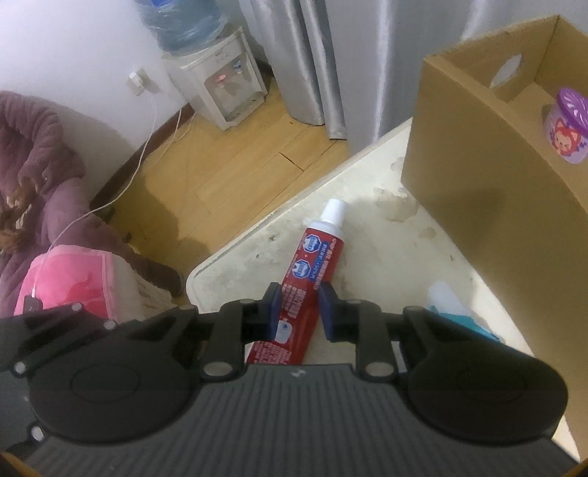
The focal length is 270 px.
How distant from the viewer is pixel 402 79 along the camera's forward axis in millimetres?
482

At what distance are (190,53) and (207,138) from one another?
1.316 feet

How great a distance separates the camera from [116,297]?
384 millimetres

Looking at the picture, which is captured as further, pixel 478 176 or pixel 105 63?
pixel 105 63

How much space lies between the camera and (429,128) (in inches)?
5.40

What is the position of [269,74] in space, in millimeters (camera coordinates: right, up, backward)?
(-133, 722, -1169)

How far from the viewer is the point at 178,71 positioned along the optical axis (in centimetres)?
83.4

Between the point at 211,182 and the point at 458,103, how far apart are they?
38.80 inches

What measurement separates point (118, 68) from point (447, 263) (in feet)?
3.776

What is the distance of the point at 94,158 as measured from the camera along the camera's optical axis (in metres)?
0.932

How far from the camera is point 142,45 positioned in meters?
0.742

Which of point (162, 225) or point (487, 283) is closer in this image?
point (487, 283)

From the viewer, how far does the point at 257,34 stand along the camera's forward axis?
33.35 inches

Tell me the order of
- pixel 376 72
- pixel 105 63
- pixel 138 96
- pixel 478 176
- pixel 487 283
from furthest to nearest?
pixel 138 96
pixel 105 63
pixel 376 72
pixel 487 283
pixel 478 176

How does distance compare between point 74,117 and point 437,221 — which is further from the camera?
point 74,117

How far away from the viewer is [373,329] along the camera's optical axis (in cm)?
7.7

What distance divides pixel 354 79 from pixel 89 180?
1.168 metres

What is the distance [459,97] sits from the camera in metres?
0.101

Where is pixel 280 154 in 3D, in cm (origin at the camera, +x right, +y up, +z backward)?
(-6.1, 25.7, -97.3)

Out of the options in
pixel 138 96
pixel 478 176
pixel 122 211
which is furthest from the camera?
pixel 122 211

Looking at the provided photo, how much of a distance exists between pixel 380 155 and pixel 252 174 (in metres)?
0.786

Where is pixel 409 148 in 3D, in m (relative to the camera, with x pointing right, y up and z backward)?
(0.075, 0.052, -0.167)

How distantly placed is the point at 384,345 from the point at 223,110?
114.9 centimetres
